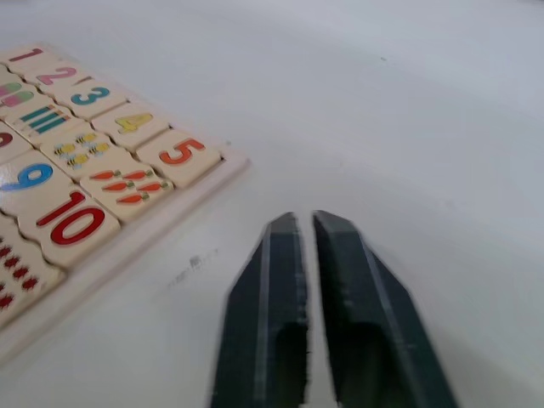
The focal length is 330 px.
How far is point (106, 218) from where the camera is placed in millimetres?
135

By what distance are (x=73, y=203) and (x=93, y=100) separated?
0.265ft

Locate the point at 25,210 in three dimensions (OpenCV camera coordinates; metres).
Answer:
(-0.102, 0.006, 0.137)

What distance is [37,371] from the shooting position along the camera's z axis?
0.331 feet

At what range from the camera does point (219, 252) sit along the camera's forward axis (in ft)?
0.435

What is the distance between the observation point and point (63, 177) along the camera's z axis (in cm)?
15.0

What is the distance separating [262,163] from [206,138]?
35 mm

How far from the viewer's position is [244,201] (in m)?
0.151

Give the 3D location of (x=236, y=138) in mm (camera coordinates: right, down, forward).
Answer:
(-16, -33, 181)

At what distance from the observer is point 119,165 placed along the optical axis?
0.515 ft

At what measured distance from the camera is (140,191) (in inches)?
5.75

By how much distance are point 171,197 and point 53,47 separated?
187mm

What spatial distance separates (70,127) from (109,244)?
0.083 metres

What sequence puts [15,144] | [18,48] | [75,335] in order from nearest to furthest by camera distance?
[75,335] < [15,144] < [18,48]

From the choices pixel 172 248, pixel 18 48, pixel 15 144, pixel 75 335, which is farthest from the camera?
pixel 18 48

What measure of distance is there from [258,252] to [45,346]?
83 mm

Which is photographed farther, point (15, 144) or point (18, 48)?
point (18, 48)

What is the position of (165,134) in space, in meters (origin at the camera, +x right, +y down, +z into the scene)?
(-0.055, -0.034, 0.177)

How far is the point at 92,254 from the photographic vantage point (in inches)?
4.98

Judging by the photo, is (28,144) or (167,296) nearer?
(167,296)

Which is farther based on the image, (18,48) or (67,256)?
(18,48)

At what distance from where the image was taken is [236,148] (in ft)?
0.575

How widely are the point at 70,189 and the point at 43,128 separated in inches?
2.08
